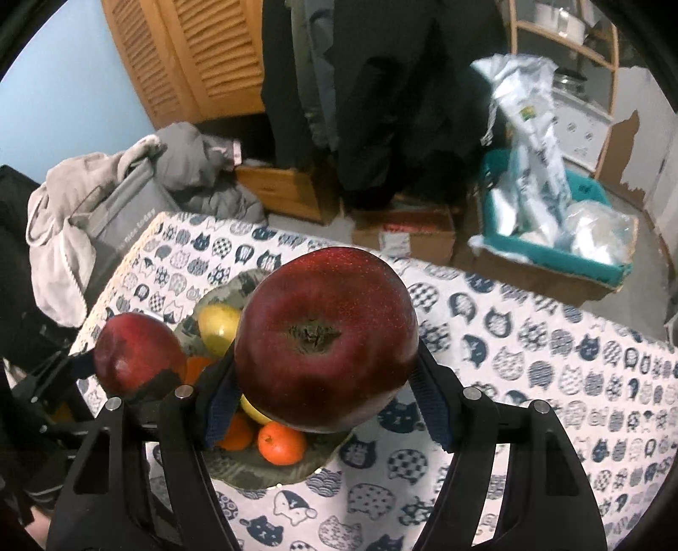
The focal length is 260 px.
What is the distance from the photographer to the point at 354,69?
0.31 m

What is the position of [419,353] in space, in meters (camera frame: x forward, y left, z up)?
(0.096, -0.036, -0.031)

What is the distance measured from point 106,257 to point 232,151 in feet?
1.94

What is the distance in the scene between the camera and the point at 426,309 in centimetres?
26.8

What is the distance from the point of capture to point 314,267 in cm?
9.2

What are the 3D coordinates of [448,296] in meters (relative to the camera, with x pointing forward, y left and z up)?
(0.265, -0.132, -0.025)

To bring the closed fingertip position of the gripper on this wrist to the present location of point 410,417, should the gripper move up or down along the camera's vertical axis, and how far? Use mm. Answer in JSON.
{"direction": "down", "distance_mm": 96}

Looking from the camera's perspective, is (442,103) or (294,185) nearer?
(442,103)

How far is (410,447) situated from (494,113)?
0.45m

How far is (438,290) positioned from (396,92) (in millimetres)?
330

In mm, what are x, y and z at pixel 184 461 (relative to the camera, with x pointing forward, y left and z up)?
(46, 36, -47)

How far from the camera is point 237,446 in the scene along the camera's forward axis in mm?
213

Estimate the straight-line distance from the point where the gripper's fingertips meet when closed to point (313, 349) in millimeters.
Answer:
52

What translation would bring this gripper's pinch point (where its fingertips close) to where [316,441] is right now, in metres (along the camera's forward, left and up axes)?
(0.084, 0.012, -0.123)

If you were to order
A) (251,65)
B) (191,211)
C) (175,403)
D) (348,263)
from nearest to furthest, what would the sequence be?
(175,403), (348,263), (251,65), (191,211)

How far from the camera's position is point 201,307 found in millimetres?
301

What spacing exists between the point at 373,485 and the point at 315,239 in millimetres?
310

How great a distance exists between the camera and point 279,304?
8.7 centimetres

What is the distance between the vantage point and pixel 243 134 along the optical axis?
84.1cm

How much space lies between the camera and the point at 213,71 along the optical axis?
1.696 feet

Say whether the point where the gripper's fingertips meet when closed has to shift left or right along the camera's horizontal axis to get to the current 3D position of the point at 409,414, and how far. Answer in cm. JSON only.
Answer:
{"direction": "right", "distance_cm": 7.4}

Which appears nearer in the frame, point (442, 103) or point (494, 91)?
point (494, 91)

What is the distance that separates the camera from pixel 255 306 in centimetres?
9.1

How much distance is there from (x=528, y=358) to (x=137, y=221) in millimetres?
719

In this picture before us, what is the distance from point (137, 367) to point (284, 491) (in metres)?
0.20

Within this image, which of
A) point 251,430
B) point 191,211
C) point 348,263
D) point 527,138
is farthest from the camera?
point 191,211

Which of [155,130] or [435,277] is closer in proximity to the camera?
[435,277]
